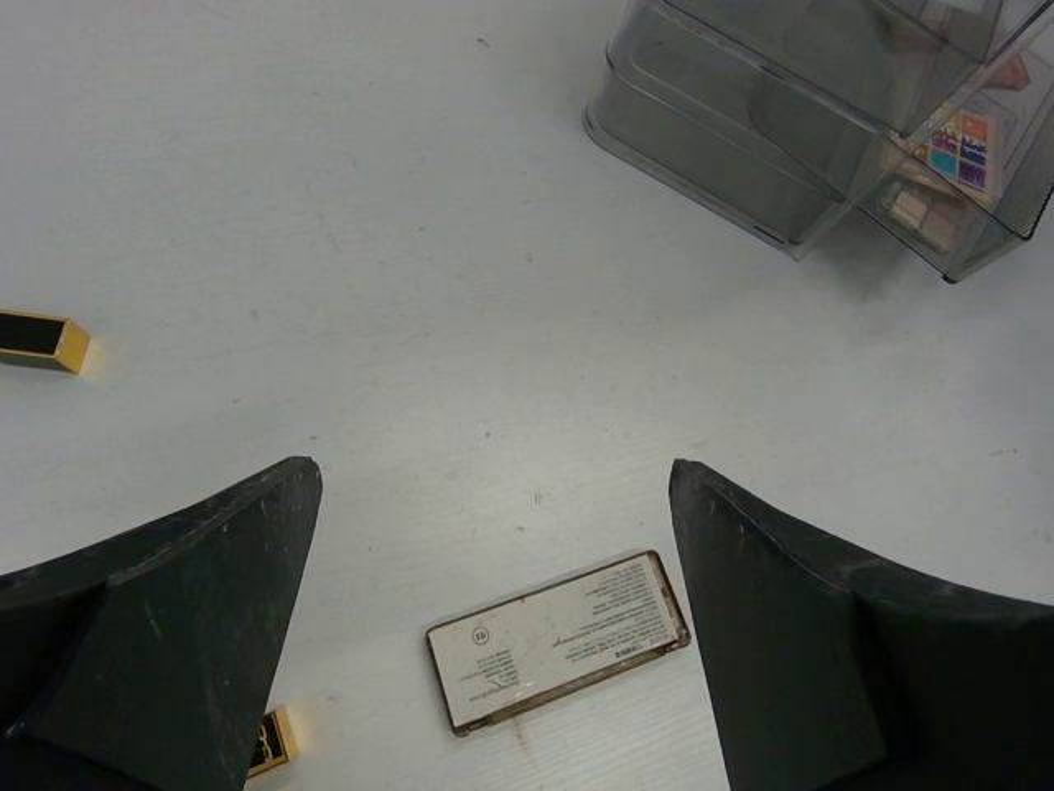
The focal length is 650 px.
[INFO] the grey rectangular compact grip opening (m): 0.053
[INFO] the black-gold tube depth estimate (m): 0.324
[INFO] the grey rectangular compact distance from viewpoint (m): 0.334
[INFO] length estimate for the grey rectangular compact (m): 0.132
